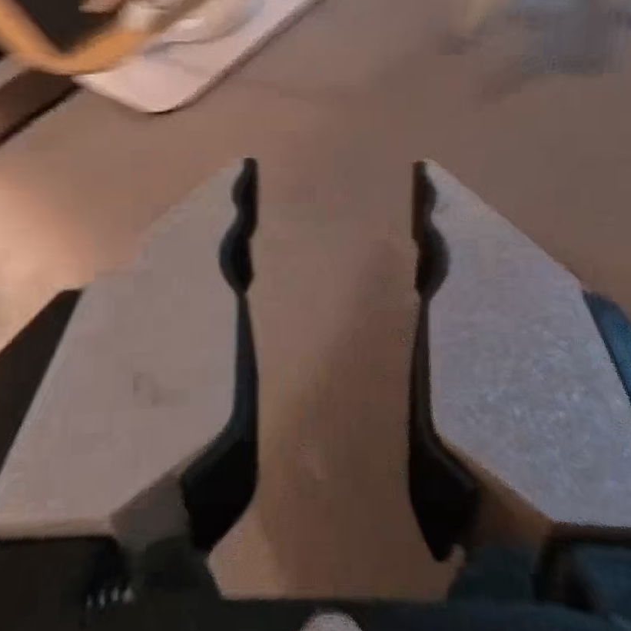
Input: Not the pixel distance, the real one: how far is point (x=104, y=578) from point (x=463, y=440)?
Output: Taking depth into account, point (x=104, y=578) and point (x=463, y=440) are 4.0 cm apart.
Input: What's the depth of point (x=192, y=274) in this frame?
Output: The distance between the lens and point (x=192, y=274) is 9.7 cm.
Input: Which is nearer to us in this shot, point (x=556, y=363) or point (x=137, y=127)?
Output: In this photo, of point (x=556, y=363) and point (x=137, y=127), the one closer to the camera is point (x=556, y=363).
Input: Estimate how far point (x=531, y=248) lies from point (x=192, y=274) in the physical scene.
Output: Going straight from point (x=192, y=274) to point (x=531, y=248) covers 5.5 cm.
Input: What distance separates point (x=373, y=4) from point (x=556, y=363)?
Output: Point (x=556, y=363) lies at a distance from point (x=373, y=4) of about 43.3 cm.
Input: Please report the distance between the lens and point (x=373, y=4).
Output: Point (x=373, y=4) is at a depth of 43.8 cm.
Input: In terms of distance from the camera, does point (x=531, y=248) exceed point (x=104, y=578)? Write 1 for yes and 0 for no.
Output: 1
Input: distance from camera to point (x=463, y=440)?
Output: Relative to the camera, point (x=463, y=440) sits at a depth of 7.4 cm.
